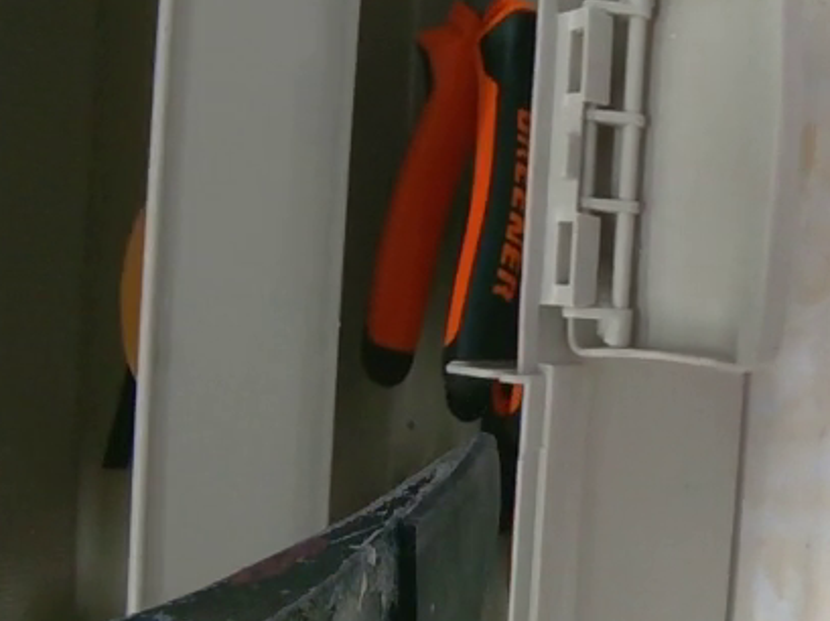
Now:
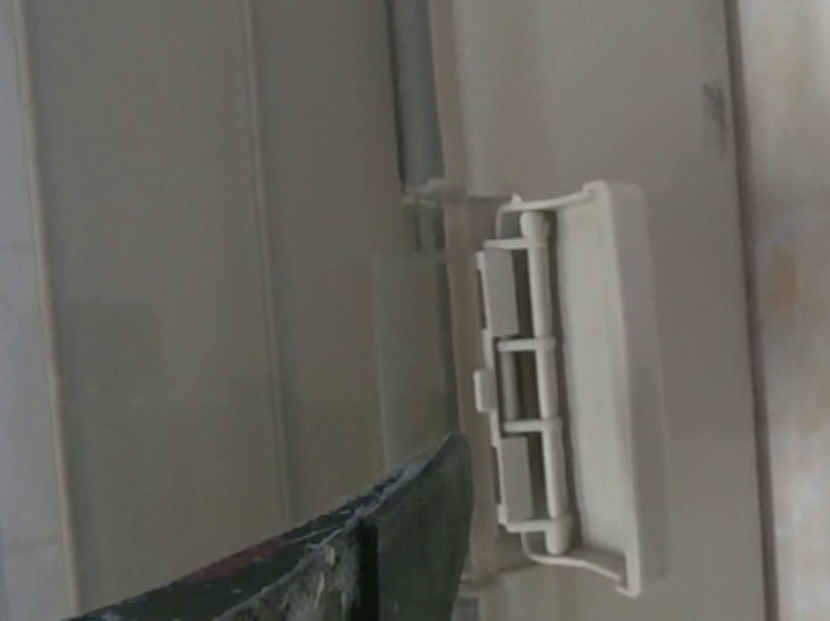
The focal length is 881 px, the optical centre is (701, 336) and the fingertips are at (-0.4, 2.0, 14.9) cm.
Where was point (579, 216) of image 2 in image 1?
out of view
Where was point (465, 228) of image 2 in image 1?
out of view
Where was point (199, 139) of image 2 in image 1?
out of view
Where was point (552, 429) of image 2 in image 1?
[628, 213]
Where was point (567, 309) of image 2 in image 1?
[660, 91]
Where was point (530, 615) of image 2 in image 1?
[565, 417]
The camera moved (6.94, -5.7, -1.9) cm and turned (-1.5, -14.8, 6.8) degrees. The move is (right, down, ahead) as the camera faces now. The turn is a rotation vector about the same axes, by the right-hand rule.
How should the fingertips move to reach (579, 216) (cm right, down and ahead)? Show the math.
Same point in image 1: out of view, so can't triangulate
Estimated depth ≈ 20.7 cm
Right of the camera = (x − centre x) × depth / focal length = (579 − 701) × 20.7 / 881 = -2.9 cm
Down from the camera = (y − centre y) × depth / focal length = (216 − 336) × 20.7 / 881 = -2.8 cm
Offset = (right, down, depth) − fingertips = (-2.9, -2.8, 20.7) − (-0.4, 2.0, 14.9) = (-2.5, -4.8, 5.8) cm
Between the fingers? no
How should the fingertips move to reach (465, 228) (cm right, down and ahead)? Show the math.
Same point in image 1: out of view, so can't triangulate
Estimated depth ≈ 21.8 cm
Right of the camera = (x − centre x) × depth / focal length = (465 − 701) × 21.8 / 881 = -5.8 cm
Down from the camera = (y − centre y) × depth / focal length = (228 − 336) × 21.8 / 881 = -2.7 cm
Offset = (right, down, depth) − fingertips = (-5.8, -2.7, 21.8) − (-0.4, 2.0, 14.9) = (-5.4, -4.7, 6.9) cm
Between the fingers? no
